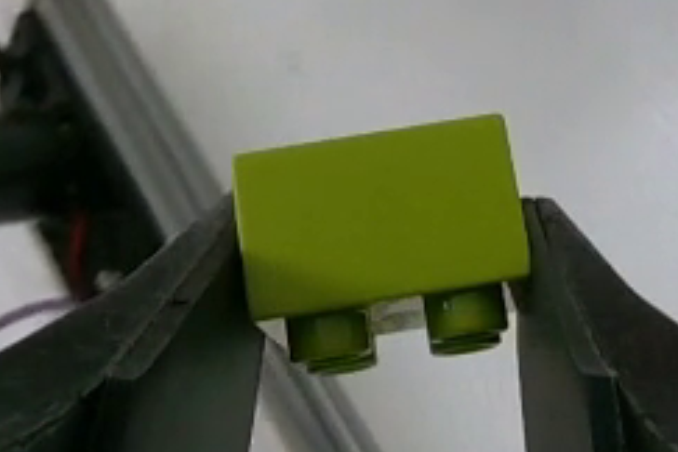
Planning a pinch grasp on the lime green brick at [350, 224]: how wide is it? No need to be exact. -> ~0.02 m
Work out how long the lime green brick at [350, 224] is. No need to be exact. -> ~0.03 m
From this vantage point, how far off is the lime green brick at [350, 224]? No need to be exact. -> ~0.13 m
